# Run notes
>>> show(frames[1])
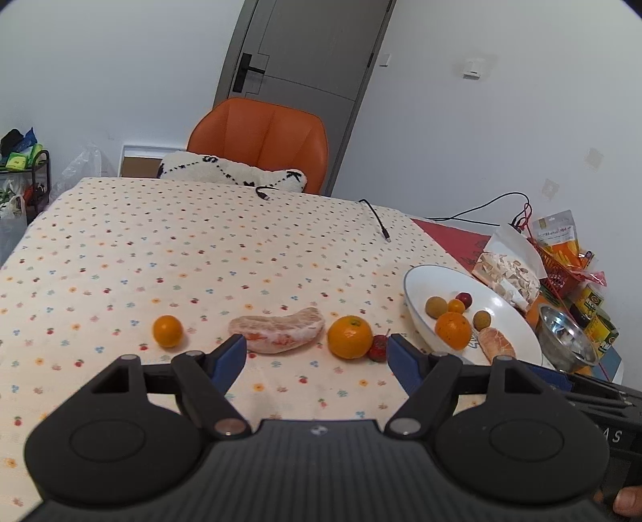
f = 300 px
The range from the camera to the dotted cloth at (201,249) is 337 millimetres.
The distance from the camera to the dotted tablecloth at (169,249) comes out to 317 millimetres.
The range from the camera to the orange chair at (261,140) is 958 millimetres.
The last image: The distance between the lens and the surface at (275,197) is 561 millimetres.
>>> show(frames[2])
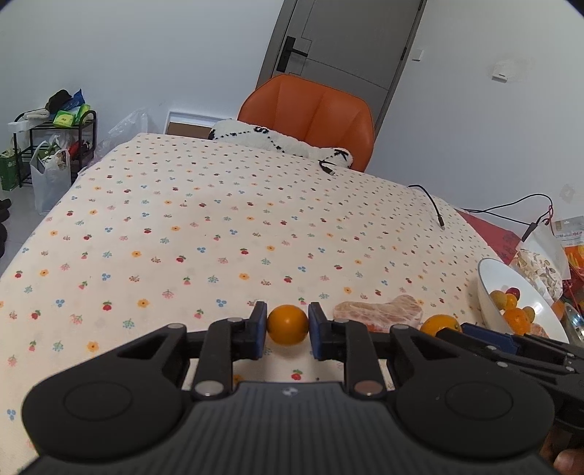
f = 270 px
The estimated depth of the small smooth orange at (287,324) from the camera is 133 millimetres.
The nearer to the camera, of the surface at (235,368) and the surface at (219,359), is the surface at (219,359).
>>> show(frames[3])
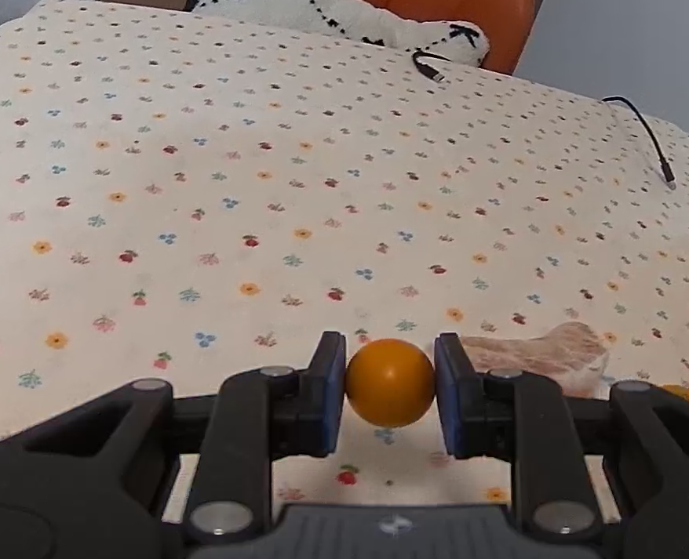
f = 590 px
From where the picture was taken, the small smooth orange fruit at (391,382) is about 134 millimetres away.
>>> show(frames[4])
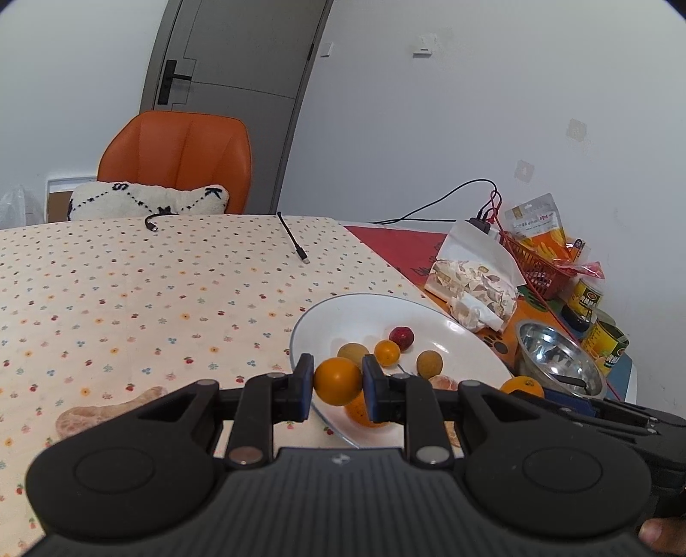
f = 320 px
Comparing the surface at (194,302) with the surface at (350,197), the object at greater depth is the surface at (350,197).
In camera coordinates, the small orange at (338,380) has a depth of 130 millimetres.
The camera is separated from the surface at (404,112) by 1059 millimetres.
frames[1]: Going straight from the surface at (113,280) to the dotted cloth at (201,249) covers 117 millimetres.
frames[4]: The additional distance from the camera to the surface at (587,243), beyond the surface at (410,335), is 312 millimetres.
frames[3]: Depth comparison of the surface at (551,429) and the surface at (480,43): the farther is the surface at (480,43).
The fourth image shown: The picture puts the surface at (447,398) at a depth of 100 millimetres.
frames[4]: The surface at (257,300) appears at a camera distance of 338 millimetres.
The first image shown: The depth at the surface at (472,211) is 1041 millimetres.
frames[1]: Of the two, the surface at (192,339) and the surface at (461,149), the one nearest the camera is the surface at (192,339).
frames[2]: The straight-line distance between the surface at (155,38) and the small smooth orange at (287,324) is 1762 millimetres.
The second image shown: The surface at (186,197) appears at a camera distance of 279 millimetres.
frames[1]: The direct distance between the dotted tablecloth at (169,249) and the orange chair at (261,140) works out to 766 millimetres.
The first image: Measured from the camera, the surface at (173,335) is 203 millimetres away.
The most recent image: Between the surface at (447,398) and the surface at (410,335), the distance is 210 millimetres.
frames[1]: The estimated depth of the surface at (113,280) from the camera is 244 millimetres.
